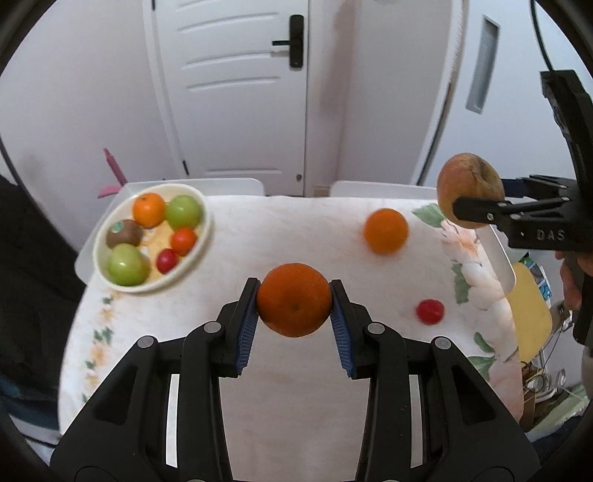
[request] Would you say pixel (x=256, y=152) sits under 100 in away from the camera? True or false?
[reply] True.
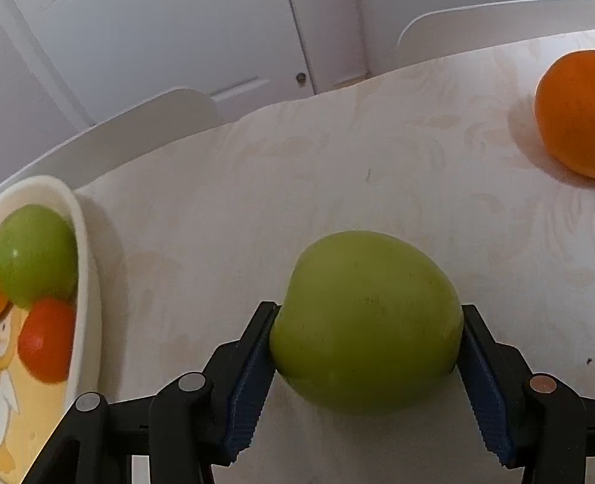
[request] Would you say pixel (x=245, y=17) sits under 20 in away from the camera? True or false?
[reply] False.
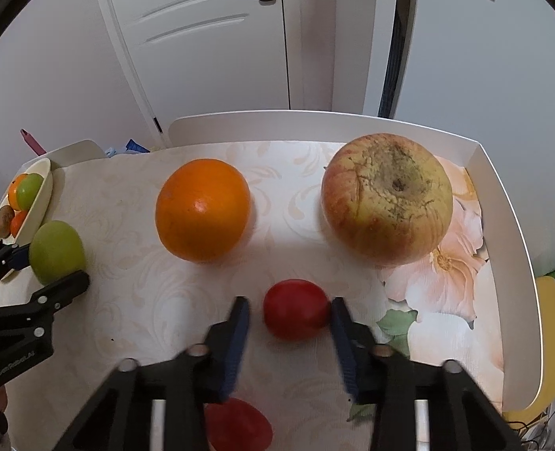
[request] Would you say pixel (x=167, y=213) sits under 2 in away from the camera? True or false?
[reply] False.
